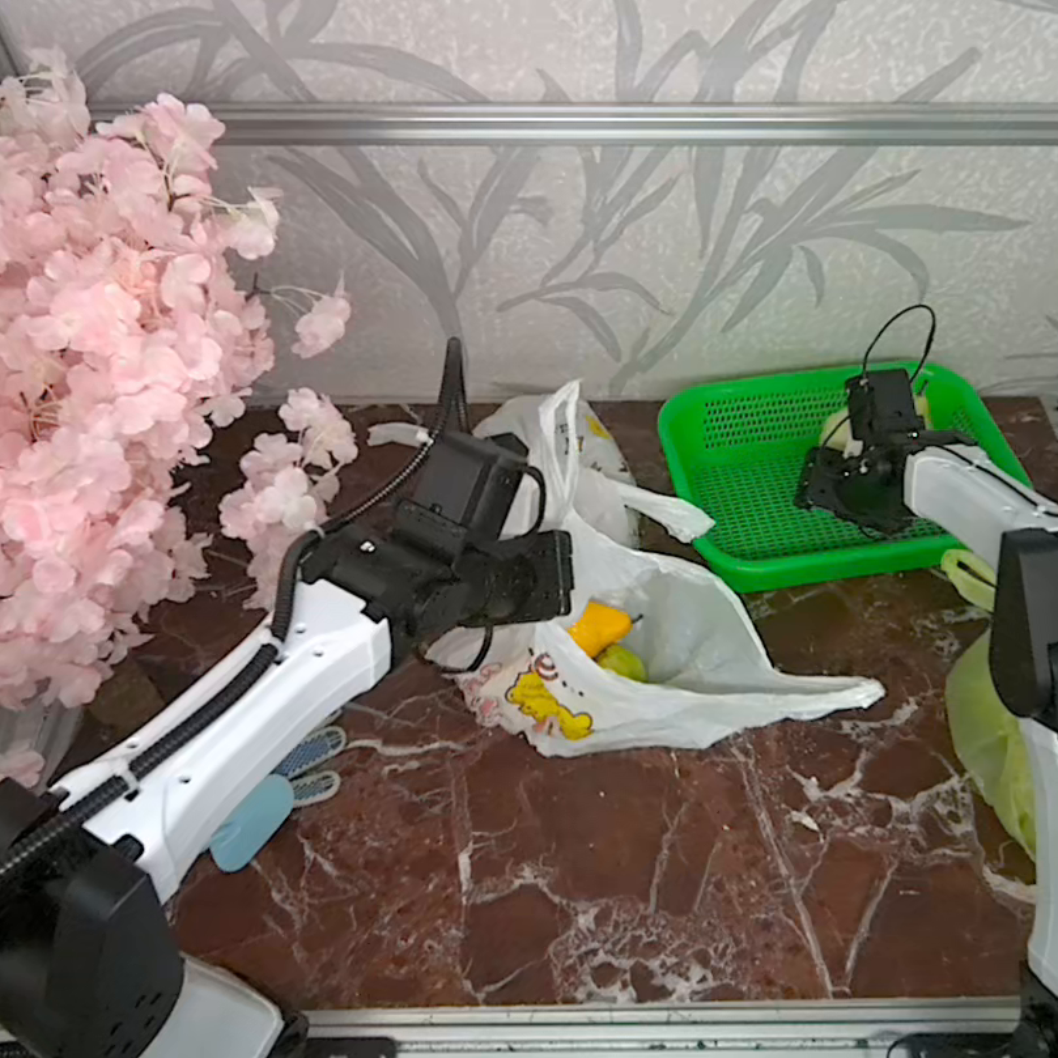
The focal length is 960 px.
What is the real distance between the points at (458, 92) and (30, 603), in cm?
62.4
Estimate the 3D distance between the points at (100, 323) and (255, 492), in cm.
15.2
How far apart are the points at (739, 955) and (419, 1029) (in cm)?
27.5
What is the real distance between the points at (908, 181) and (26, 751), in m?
0.968
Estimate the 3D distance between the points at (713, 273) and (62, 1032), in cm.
94.9
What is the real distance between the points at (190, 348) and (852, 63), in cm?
70.6
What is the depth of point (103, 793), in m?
0.442
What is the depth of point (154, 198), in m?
0.579
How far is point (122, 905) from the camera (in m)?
0.403
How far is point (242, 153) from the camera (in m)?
1.001
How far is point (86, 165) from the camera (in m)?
0.581
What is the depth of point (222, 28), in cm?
90.7
